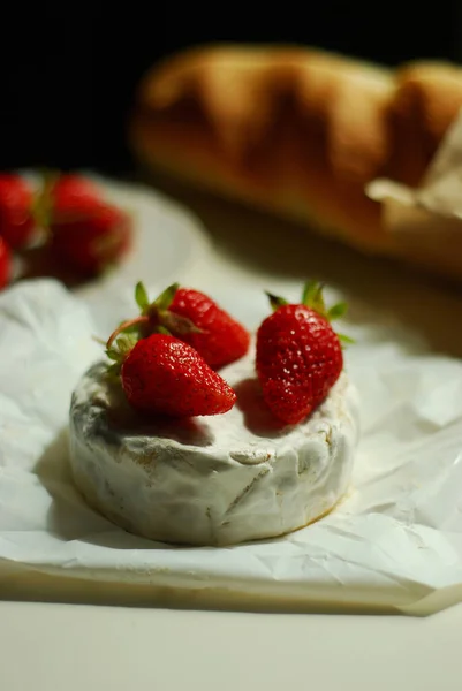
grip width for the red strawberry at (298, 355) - 0.031 m
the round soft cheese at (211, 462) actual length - 0.097 m
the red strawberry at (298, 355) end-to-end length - 0.050 m
